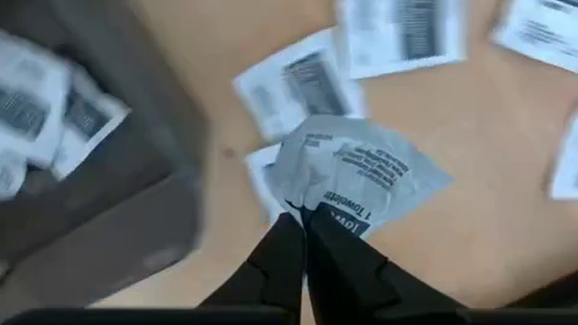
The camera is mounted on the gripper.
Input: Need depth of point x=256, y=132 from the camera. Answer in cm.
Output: about 21.1 centimeters
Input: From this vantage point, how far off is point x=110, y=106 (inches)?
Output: about 7.5 inches
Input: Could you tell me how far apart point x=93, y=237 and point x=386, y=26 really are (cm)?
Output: about 20.7 centimeters
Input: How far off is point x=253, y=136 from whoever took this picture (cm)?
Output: about 21.2 centimeters
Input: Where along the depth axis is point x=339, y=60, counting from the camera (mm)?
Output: about 194 millimeters
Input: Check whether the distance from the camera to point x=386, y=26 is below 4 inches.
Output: no
